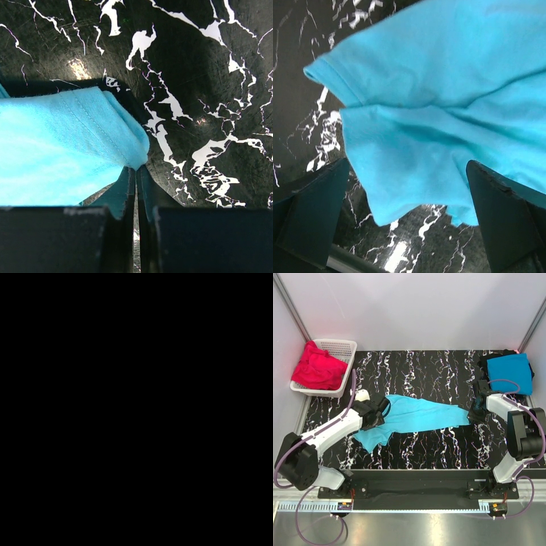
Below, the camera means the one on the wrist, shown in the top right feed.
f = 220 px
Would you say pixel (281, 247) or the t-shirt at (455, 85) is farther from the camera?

t-shirt at (455, 85)

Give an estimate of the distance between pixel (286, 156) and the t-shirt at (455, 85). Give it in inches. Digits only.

7.8

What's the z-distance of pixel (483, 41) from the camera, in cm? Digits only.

19.1

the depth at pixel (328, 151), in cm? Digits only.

24.2

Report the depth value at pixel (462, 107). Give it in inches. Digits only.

7.9

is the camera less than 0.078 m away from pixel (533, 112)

No

